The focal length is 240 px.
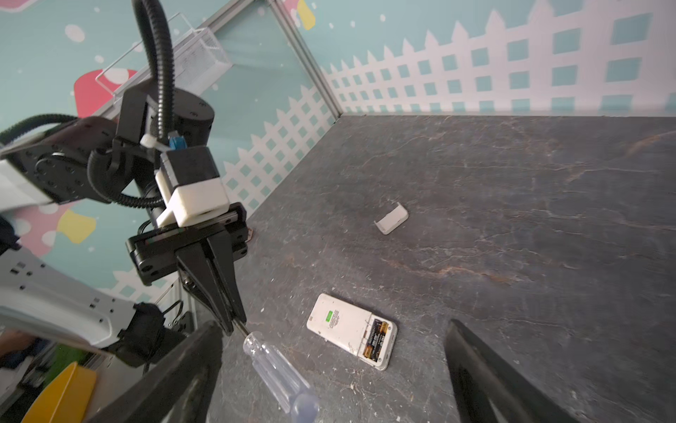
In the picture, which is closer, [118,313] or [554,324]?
[554,324]

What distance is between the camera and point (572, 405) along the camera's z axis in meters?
0.202

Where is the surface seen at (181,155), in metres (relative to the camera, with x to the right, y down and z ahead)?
(-0.101, -0.029, 0.159)

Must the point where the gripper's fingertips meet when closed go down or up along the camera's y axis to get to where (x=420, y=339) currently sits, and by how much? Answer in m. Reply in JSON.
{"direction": "down", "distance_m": 0.109}

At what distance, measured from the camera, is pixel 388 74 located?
2.041ft

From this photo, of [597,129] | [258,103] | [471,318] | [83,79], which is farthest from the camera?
[258,103]

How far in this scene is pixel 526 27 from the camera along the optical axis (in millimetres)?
361

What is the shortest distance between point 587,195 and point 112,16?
0.940 metres

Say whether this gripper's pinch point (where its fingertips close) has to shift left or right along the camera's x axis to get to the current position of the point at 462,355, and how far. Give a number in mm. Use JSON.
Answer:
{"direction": "right", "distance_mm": 45}

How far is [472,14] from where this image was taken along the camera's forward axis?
400 mm

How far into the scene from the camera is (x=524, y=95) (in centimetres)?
43.1

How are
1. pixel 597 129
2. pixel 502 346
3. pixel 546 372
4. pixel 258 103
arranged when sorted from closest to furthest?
1. pixel 546 372
2. pixel 502 346
3. pixel 597 129
4. pixel 258 103

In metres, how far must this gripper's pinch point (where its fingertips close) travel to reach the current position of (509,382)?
0.058

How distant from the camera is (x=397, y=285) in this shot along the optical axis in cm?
35.2

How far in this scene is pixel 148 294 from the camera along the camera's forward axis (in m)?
0.736

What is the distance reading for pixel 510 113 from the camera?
46.9 centimetres

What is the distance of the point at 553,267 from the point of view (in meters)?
0.265

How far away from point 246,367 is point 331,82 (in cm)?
79.6

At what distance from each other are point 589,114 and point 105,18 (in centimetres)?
97.9

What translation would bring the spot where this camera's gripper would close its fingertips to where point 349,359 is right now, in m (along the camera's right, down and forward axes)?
(0.025, 0.151, 0.231)

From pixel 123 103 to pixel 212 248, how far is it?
149mm

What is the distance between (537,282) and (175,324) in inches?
28.26

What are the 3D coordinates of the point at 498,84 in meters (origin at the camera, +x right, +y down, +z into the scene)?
(0.315, -0.207, 0.448)

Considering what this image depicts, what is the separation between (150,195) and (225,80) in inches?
22.72

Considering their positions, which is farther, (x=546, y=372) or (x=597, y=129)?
(x=597, y=129)

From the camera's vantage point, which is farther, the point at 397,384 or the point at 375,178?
the point at 375,178

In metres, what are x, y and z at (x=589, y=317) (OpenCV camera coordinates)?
(0.247, 0.103, 0.227)
